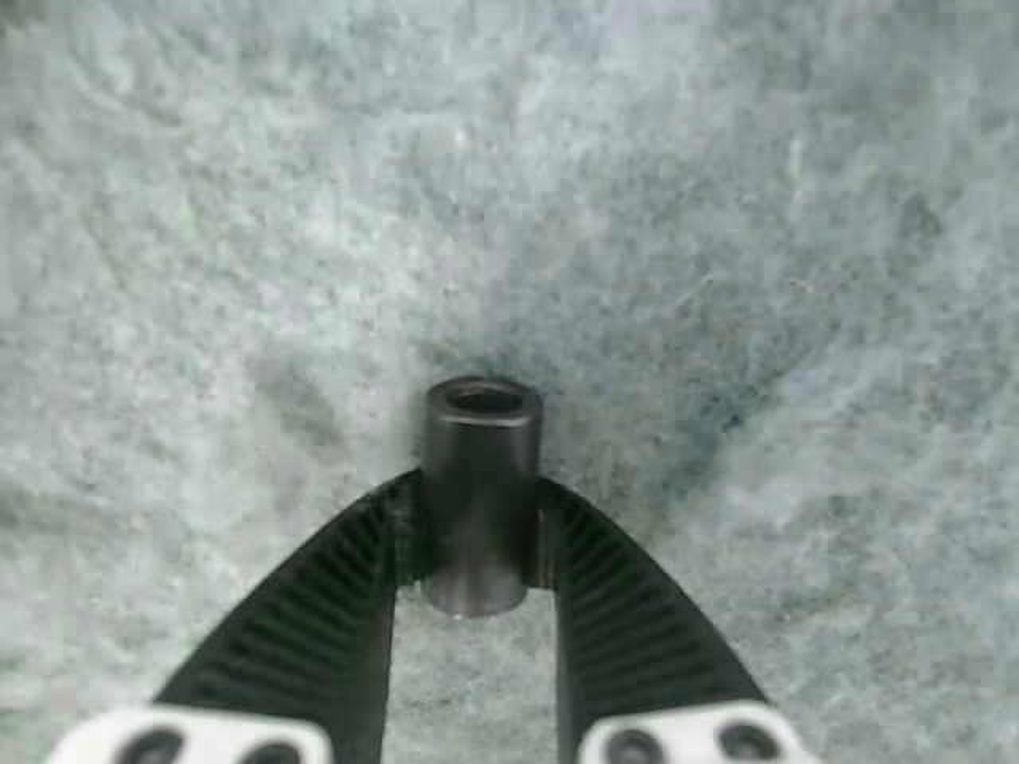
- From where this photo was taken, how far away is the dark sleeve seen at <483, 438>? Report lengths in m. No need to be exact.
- 0.10 m.
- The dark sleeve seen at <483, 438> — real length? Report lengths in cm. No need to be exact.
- 4 cm.
